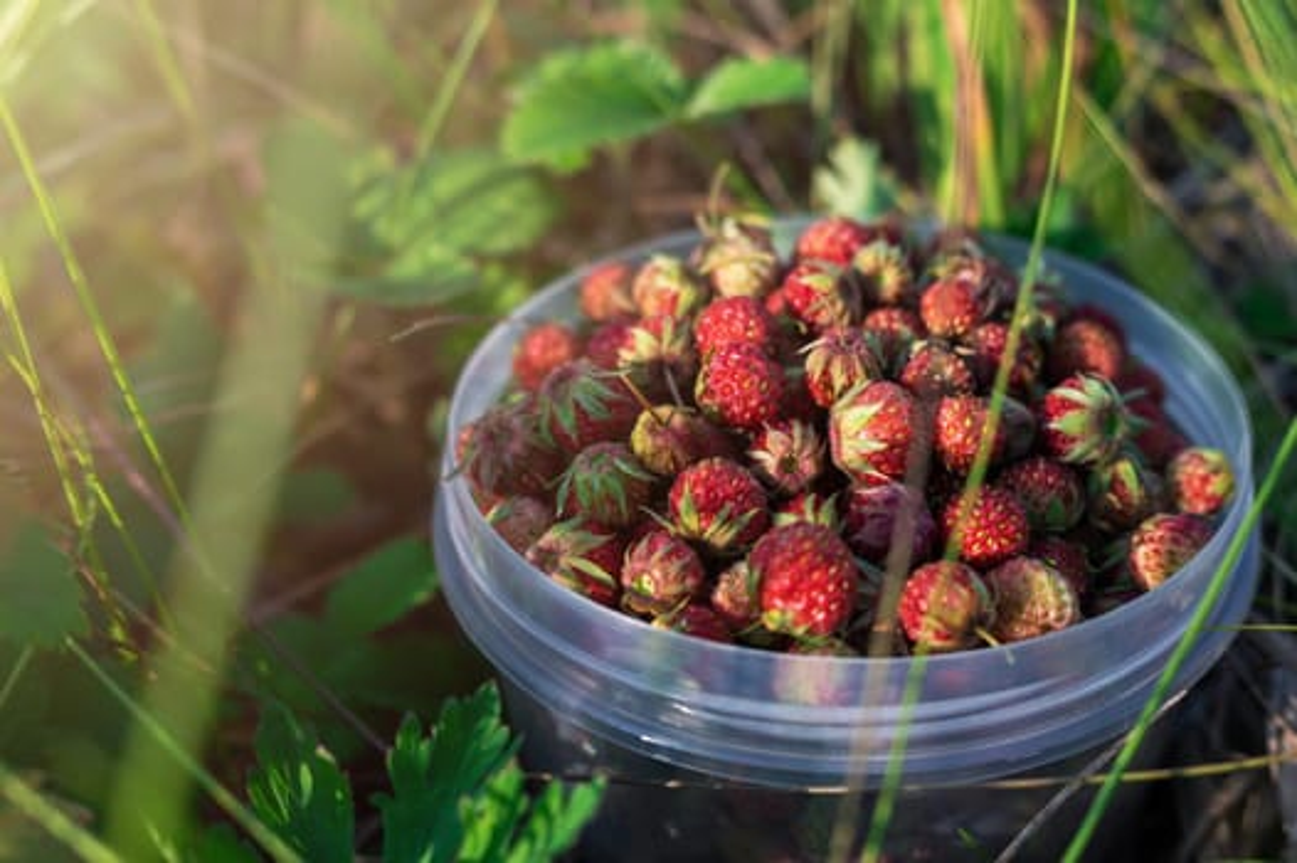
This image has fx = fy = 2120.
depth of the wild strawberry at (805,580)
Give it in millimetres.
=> 273 millimetres.
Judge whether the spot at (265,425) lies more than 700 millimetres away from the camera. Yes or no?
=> No.
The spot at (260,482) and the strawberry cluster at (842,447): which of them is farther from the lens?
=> The spot at (260,482).
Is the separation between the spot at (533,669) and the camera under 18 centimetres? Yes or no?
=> No.
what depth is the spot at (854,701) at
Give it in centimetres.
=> 27.7 centimetres.
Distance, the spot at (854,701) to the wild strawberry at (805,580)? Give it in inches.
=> 0.7 inches.
